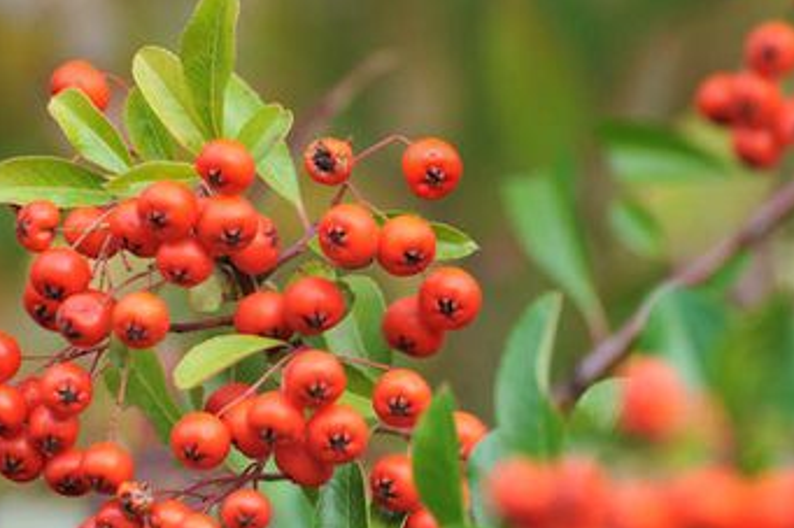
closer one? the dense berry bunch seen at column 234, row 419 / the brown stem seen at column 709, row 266 dense berry bunch
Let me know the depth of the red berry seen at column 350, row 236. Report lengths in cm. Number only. 32.7
